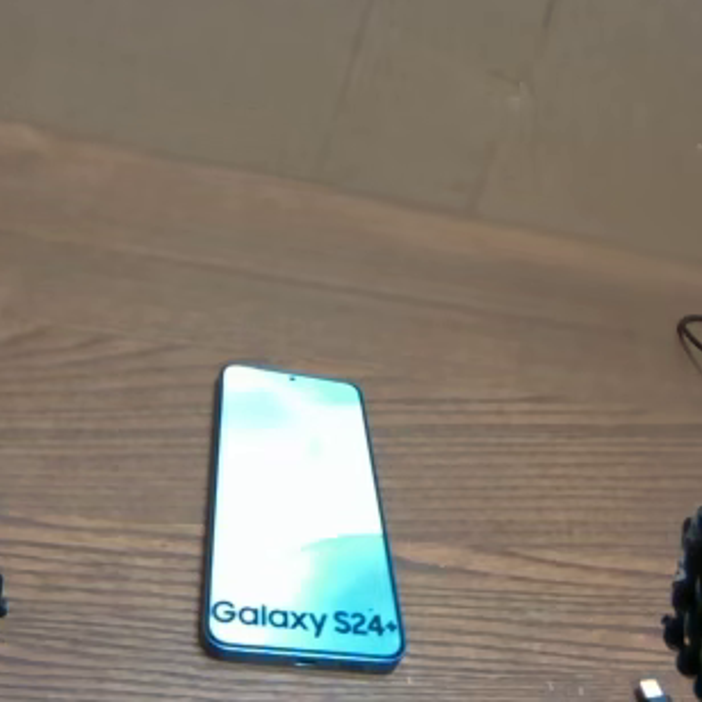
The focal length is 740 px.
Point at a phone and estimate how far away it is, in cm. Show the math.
Position in the image: (299, 561)
Edge pixels: (211, 511), (384, 522)
Span in pixels = √((384 - 211)² + (522 - 511)²) = 173 px
True span ≈ 7.4 cm
Distance = focal length · true span / span in pixels = 740 · 7.4 / 173 = 31.7 cm
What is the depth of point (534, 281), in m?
0.60
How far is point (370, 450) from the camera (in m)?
0.36
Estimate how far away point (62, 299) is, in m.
0.40
